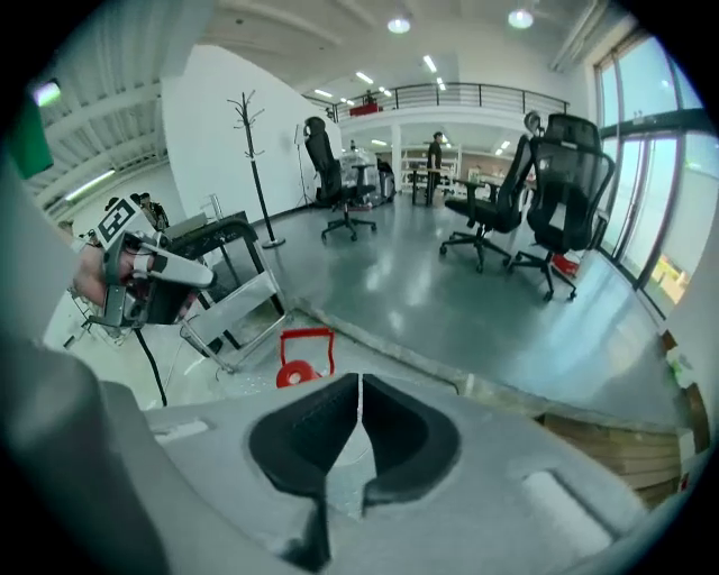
Which is nearer to the camera, would you say: the spot at pixel [382, 256] or the spot at pixel [229, 322]?

the spot at pixel [229, 322]

Compute the norm of the vector from the spot at pixel [399, 143] to the spot at pixel [444, 215]. (Unit: metres) No need to be exact.

4.0 m

What is the depth value of the spot at pixel [298, 219]? (Unit: metres) No need to be exact.

2.8 m

Tell me which of the spot at pixel [212, 338] and the spot at pixel [399, 143] is more distant from the lens.

the spot at pixel [399, 143]

